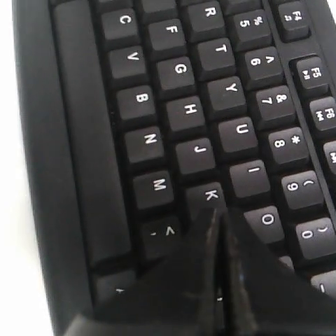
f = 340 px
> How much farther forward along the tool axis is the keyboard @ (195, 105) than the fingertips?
1.7 inches
